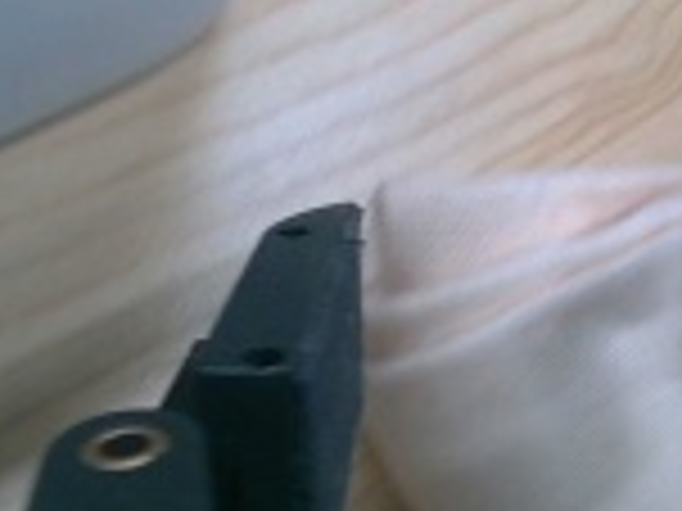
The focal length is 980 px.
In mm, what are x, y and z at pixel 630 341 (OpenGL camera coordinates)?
(46, -14, -151)

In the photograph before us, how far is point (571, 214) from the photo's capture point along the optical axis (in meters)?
0.165

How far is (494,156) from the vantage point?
0.174 m

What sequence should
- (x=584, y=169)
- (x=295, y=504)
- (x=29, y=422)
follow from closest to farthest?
1. (x=295, y=504)
2. (x=29, y=422)
3. (x=584, y=169)

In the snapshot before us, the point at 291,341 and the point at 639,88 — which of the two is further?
the point at 639,88

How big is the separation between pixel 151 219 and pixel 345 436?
69 mm

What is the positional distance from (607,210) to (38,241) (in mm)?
92

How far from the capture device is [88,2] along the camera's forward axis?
0.128 meters

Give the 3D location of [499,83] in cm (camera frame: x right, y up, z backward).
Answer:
(3.0, 3.2, -18.3)

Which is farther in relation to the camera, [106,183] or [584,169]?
[584,169]

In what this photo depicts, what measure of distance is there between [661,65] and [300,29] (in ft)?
0.252

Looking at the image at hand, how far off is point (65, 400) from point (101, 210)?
0.097 ft

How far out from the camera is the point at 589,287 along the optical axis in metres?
0.157

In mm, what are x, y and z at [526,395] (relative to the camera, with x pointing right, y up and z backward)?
(25, -19, -133)

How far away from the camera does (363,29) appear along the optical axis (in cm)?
17.9

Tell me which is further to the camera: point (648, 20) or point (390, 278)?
point (648, 20)

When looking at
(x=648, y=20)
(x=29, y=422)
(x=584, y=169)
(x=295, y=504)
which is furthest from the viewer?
(x=648, y=20)

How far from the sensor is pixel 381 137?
16.9 cm

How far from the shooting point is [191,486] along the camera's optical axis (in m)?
0.065

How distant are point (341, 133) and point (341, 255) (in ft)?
0.249

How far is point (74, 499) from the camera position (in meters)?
0.065

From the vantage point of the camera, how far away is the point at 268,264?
91 mm

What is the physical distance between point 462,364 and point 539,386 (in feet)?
0.038
